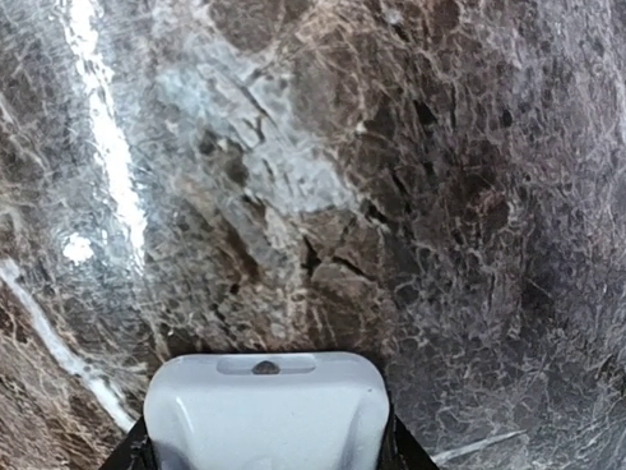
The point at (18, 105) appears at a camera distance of 65 millimeters.
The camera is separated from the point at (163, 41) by 65 millimeters.
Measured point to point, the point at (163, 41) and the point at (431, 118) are 49 millimeters apart.
